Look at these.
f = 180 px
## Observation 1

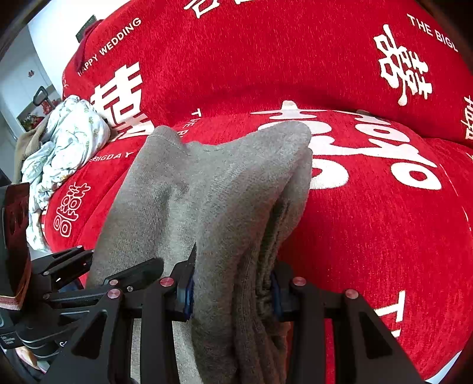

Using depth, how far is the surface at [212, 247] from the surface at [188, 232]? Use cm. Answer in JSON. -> {"answer_cm": 5.7}
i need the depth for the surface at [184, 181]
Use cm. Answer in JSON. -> {"answer_cm": 17.1}
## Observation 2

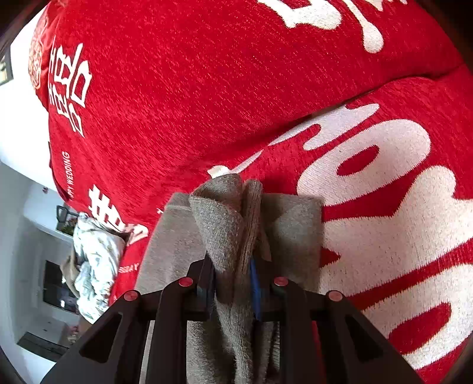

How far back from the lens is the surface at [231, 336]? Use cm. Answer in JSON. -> {"answer_cm": 9.1}
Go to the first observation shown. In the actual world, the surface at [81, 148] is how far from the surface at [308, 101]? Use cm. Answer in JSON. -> {"answer_cm": 74.5}
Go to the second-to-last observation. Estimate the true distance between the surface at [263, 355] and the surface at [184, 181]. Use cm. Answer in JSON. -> {"answer_cm": 15.7}
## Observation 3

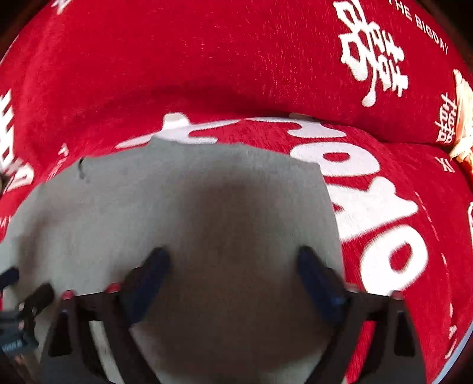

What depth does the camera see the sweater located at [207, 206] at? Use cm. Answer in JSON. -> {"answer_cm": 13.7}
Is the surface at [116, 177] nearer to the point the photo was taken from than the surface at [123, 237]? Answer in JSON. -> {"answer": false}
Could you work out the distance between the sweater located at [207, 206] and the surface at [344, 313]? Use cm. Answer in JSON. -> {"answer_cm": 11.4}
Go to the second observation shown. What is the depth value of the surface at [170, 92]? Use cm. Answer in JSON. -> {"answer_cm": 17.0}
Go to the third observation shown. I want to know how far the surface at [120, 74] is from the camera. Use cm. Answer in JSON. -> {"answer_cm": 14.6}
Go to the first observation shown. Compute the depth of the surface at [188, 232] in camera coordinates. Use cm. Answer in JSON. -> {"answer_cm": 13.2}
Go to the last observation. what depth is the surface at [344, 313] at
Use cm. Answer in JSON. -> {"answer_cm": 5.4}
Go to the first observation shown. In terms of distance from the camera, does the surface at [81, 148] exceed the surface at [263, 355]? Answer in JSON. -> {"answer": true}
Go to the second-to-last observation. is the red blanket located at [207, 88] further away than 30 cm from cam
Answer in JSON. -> {"answer": false}
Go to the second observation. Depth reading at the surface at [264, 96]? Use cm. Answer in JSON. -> {"answer_cm": 15.2}
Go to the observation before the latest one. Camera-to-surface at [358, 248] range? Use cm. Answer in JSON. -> {"answer_cm": 9.6}
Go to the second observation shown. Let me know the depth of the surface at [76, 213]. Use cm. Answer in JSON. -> {"answer_cm": 83.9}
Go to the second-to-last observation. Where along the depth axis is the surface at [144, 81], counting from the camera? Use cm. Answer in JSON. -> {"answer_cm": 16.8}
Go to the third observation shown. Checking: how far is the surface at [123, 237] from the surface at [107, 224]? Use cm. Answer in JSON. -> {"answer_cm": 2.5}
